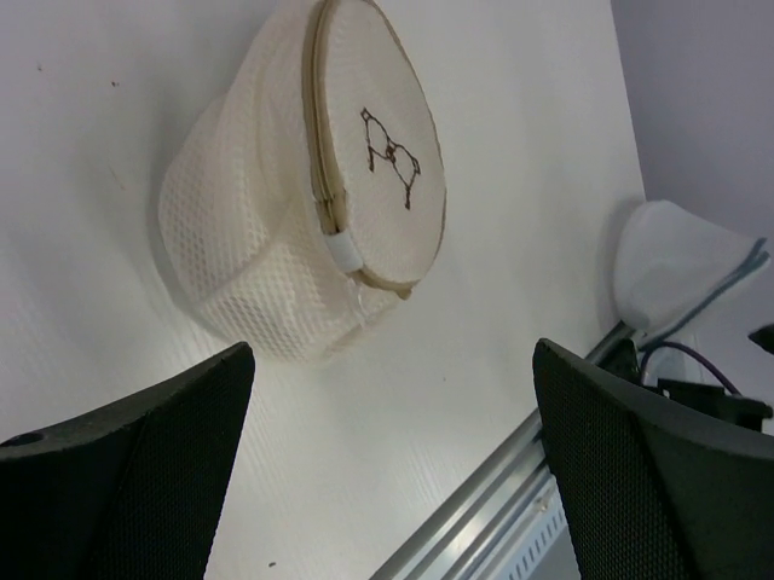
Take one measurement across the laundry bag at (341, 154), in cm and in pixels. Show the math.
True span ≈ 19.8 cm
Endpoints: (220, 331), (407, 58)
Span in the image = √((407 - 220)² + (331 - 58)²) = 331 px
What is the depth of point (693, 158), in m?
0.616
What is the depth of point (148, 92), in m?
0.238
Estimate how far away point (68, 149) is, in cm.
21.7
